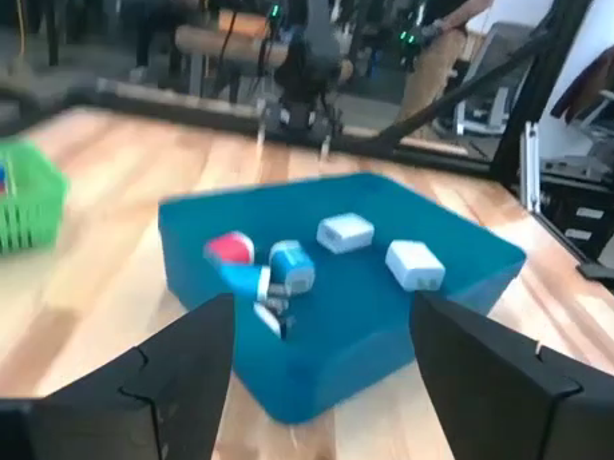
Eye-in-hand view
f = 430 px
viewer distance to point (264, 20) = 91.2 inches
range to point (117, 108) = 28.3 inches
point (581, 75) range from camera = 172.7 inches
